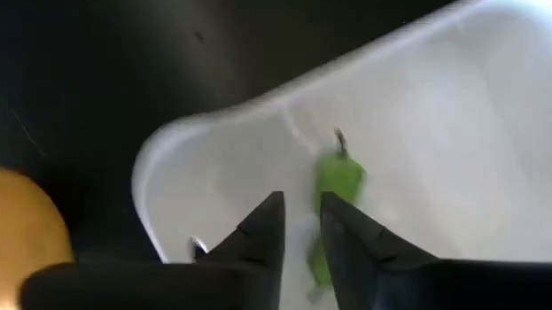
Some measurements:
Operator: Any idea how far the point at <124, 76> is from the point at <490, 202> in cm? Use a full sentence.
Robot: Measured point to point, the point at <124, 76> and the point at <490, 202> are 23.3 cm apart.
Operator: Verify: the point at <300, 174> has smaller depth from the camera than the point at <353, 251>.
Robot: Nope.
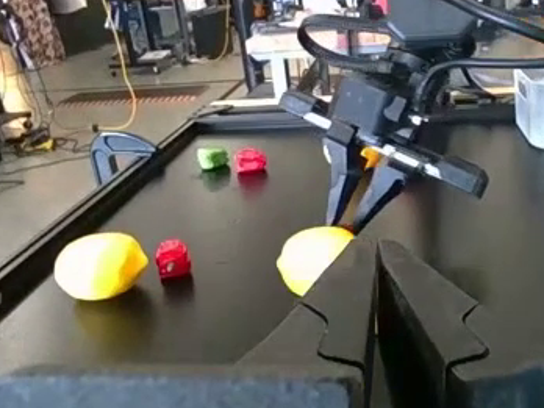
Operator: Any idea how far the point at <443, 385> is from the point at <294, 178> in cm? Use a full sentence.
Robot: Measured point to point, the point at <443, 385> and the point at <294, 178> are 53.3 cm apart.
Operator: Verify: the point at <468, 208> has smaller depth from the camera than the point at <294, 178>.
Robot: Yep.
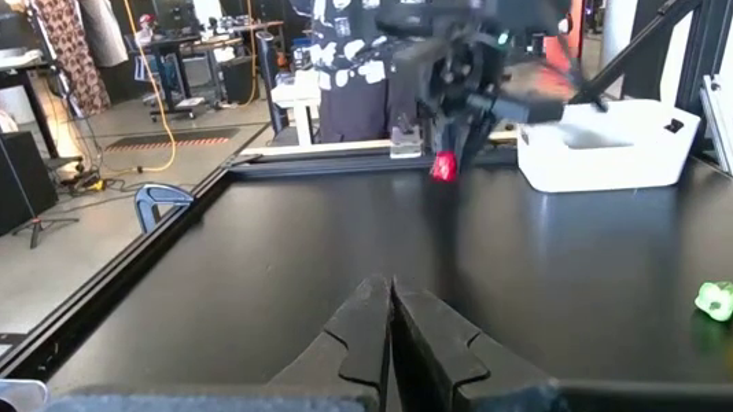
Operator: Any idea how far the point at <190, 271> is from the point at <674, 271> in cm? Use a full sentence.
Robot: Measured point to point, the point at <190, 271> and the point at <674, 271> are 47.5 cm apart.
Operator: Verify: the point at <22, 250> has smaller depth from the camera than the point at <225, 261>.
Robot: Nope.
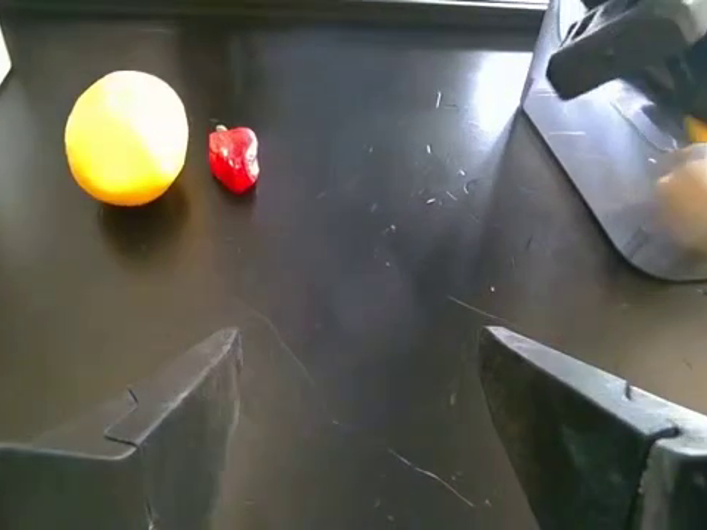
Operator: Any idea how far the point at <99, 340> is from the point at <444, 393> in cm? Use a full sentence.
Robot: Measured point to point, the point at <99, 340> and the point at <444, 393> are 14.6 cm apart.
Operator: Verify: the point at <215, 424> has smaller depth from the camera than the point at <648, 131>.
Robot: Yep.
